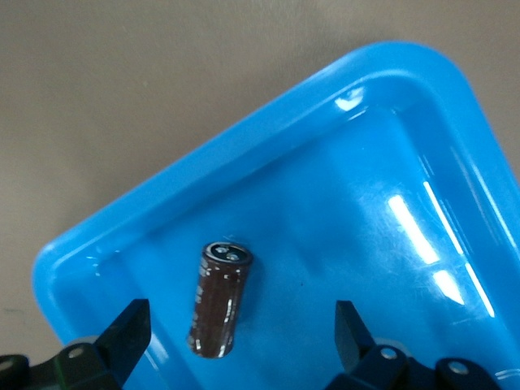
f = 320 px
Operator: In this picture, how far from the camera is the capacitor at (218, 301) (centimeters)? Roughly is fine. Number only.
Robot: 17
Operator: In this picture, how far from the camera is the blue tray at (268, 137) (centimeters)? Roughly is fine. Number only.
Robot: 15
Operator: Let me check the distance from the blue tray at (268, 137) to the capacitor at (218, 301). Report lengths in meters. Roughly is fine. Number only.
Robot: 0.09
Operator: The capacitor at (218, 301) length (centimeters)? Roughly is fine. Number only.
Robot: 7
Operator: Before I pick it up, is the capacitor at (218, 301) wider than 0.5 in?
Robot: Yes
